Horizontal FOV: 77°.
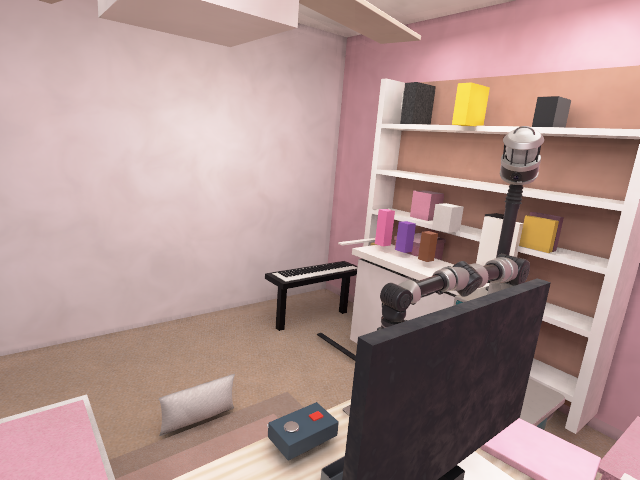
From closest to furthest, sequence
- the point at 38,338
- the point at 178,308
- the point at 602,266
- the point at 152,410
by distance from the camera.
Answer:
the point at 602,266
the point at 152,410
the point at 38,338
the point at 178,308

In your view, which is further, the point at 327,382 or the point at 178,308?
the point at 178,308

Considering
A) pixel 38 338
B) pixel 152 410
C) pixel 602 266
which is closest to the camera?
pixel 602 266

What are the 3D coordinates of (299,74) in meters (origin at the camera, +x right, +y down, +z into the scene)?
(-0.197, -1.592, 3.844)

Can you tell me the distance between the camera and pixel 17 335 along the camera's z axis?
2920mm

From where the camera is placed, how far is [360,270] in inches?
124.63

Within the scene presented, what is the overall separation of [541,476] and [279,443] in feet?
2.424

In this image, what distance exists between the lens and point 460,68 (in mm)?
3129

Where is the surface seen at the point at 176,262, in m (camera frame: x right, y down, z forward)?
(-1.268, 0.199, 3.531)

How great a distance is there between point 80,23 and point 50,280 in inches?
72.00

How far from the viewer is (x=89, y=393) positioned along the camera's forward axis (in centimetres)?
256.5

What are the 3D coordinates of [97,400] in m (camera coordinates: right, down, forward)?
(-1.396, 1.007, 2.506)

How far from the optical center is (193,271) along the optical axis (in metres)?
3.651

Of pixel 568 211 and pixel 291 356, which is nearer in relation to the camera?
pixel 568 211

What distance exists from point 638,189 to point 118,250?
136.35 inches

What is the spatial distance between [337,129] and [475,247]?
2015mm

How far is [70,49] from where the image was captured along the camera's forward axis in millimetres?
2716

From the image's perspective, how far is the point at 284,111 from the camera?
383.8 cm

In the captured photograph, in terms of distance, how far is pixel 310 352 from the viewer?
3.275m

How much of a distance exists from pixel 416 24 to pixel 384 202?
1.534m

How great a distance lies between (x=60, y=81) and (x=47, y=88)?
95mm

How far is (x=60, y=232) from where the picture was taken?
9.623 ft

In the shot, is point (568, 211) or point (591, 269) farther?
point (568, 211)
